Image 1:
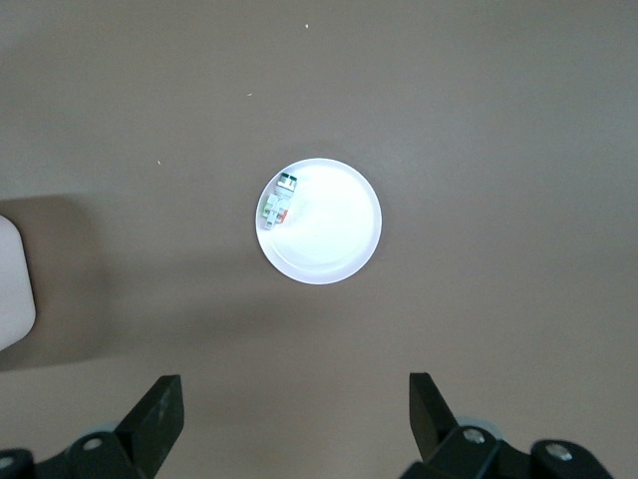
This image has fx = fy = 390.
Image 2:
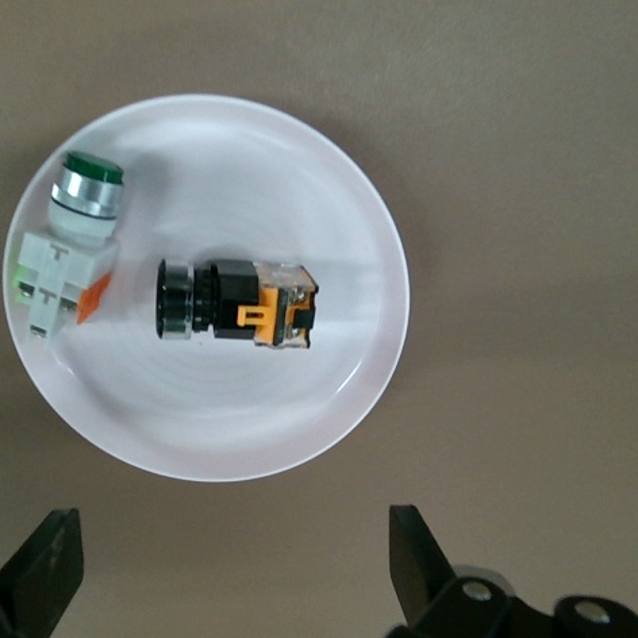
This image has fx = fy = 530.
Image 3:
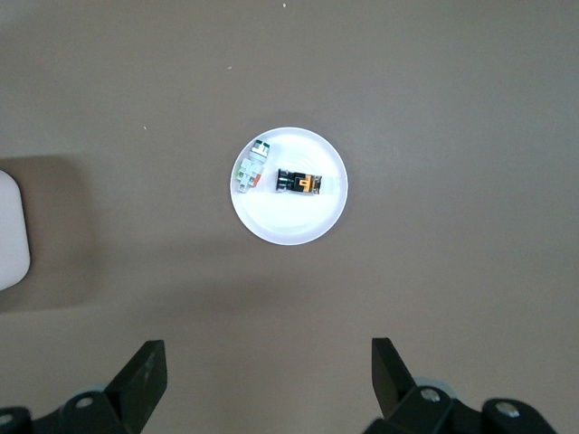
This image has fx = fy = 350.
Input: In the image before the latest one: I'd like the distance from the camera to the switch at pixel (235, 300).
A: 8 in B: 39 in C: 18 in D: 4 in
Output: A: 8 in
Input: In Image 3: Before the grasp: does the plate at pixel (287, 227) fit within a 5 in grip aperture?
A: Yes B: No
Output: B: No
